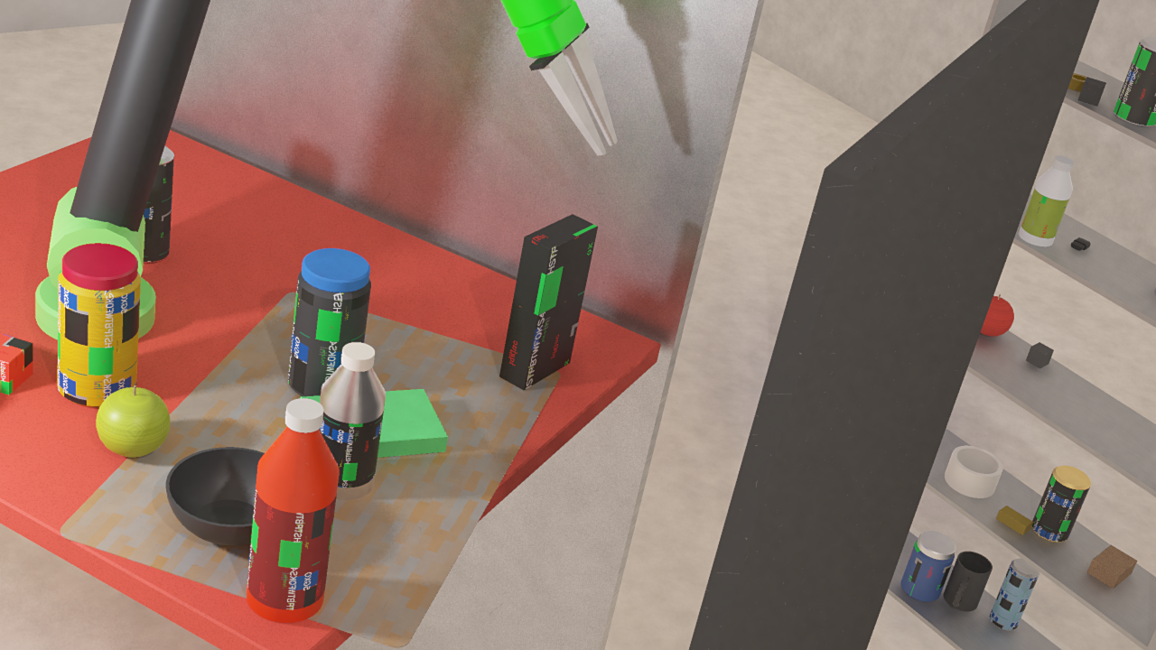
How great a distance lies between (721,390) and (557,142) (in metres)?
1.657

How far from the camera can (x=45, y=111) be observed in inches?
158.24

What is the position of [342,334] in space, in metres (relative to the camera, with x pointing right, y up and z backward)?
(-0.239, -0.010, -1.596)

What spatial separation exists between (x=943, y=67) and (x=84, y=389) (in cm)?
366.1

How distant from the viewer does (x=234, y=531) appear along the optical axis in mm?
1382

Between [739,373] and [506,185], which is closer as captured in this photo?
[506,185]

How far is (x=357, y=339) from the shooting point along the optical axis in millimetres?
1615

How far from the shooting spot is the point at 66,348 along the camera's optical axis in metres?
1.534

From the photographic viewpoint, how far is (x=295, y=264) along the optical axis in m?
1.877

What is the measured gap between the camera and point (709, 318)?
3705 millimetres

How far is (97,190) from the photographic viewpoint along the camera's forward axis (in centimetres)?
159.0

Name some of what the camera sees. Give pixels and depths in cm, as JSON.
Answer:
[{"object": "box", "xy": [547, 301], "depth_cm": 168.3}]

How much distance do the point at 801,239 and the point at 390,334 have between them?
99.16 inches

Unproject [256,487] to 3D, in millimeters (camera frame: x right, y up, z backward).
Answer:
(-267, -135, -1306)

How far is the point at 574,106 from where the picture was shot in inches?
65.77

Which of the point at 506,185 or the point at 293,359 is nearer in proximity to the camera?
the point at 293,359

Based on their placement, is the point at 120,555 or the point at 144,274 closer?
the point at 120,555

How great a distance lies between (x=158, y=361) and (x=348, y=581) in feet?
1.279
